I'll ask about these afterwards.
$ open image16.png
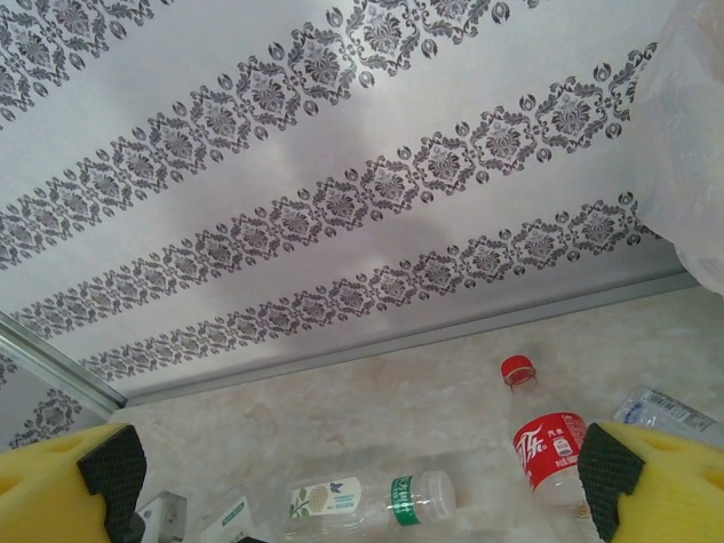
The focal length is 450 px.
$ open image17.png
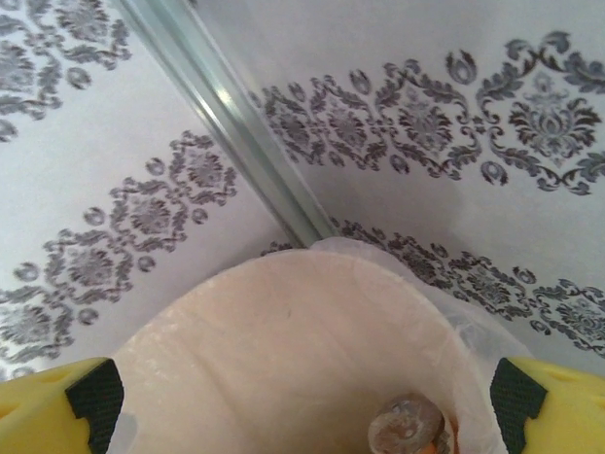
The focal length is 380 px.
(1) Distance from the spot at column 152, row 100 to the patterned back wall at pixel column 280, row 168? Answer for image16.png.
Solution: Between the patterned back wall at pixel column 280, row 168 and the spot at column 152, row 100, the distance is 13.8 centimetres.
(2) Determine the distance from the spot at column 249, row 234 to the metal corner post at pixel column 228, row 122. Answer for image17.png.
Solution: The distance of the spot at column 249, row 234 from the metal corner post at pixel column 228, row 122 is about 10.9 centimetres.
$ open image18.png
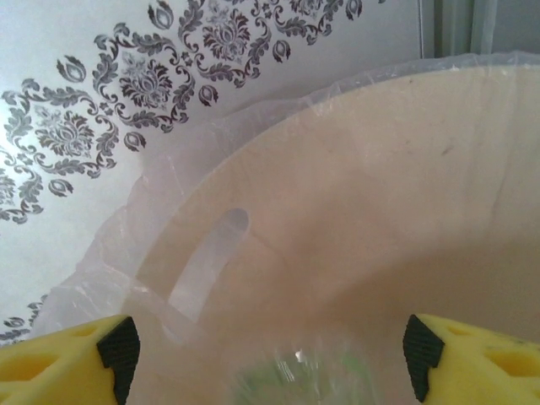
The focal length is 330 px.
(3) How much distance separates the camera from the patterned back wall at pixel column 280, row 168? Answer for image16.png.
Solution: The depth of the patterned back wall at pixel column 280, row 168 is 47.2 centimetres.
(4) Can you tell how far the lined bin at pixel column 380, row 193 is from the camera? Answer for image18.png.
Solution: The lined bin at pixel column 380, row 193 appears at a camera distance of 23.0 centimetres.
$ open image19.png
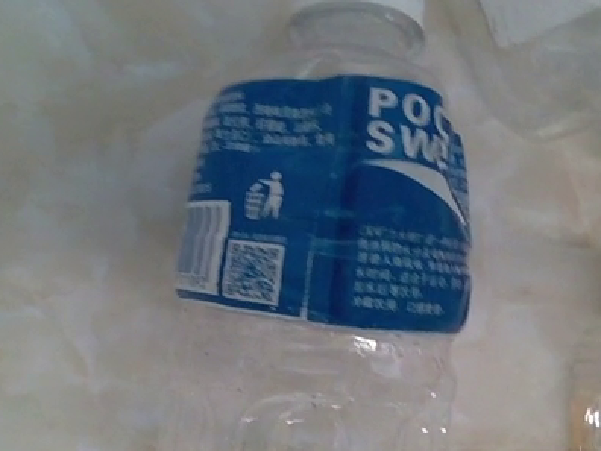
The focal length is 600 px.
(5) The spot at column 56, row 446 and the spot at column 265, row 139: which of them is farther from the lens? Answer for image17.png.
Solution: Of the two, the spot at column 56, row 446 and the spot at column 265, row 139, the farther is the spot at column 265, row 139.
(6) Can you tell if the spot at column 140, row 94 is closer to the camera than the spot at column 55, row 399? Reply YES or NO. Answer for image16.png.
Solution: YES.
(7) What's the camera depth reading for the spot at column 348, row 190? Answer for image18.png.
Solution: Along the camera's viewing axis, the spot at column 348, row 190 is 22.6 centimetres out.
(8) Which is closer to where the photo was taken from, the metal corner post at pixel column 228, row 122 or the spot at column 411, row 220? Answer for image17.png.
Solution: Between the metal corner post at pixel column 228, row 122 and the spot at column 411, row 220, the lens is nearest to the spot at column 411, row 220.
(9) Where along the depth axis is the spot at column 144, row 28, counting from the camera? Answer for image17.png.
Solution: Measured from the camera, the spot at column 144, row 28 is 27.5 centimetres away.
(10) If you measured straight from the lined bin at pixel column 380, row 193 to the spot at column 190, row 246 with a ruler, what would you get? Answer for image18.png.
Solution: Between the lined bin at pixel column 380, row 193 and the spot at column 190, row 246, the distance is 13.2 centimetres.
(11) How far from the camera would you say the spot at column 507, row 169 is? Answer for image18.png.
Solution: The camera depth at the spot at column 507, row 169 is 18.5 centimetres.
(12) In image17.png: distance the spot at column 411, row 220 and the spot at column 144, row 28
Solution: The vector from the spot at column 411, row 220 to the spot at column 144, row 28 has a length of 23.4 centimetres.
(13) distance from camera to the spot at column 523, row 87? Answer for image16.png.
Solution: The spot at column 523, row 87 appears at a camera distance of 38.4 centimetres.
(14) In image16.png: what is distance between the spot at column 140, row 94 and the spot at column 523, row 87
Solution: A string stretched from the spot at column 140, row 94 to the spot at column 523, row 87 would measure 35.7 centimetres.
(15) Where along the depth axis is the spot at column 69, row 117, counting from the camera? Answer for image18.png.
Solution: The spot at column 69, row 117 appears at a camera distance of 20.2 centimetres.
